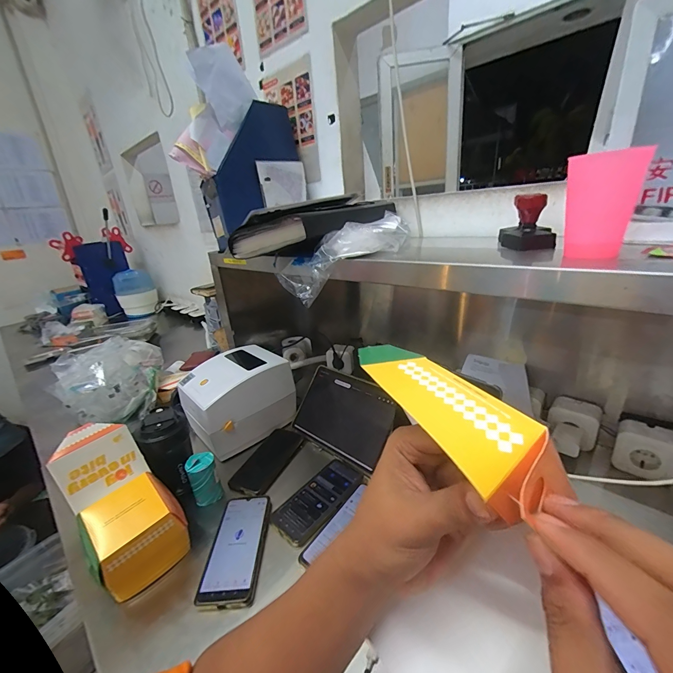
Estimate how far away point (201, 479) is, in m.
0.585
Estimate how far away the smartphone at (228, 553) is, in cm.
51.9
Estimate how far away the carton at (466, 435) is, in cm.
19.1
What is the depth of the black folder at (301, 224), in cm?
74.8
